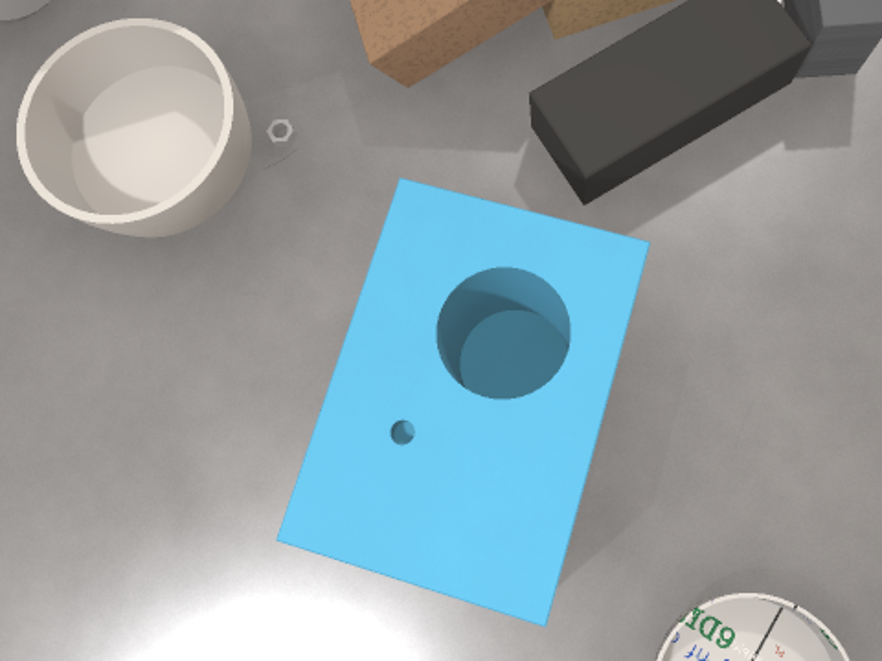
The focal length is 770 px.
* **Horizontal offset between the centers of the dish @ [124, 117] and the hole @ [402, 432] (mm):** 170
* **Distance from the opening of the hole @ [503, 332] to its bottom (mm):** 54
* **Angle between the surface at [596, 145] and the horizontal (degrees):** 0
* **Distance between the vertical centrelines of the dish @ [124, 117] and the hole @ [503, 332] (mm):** 174
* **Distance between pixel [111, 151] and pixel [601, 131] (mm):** 200
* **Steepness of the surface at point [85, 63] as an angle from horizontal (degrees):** 84
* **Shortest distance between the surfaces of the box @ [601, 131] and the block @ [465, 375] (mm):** 32
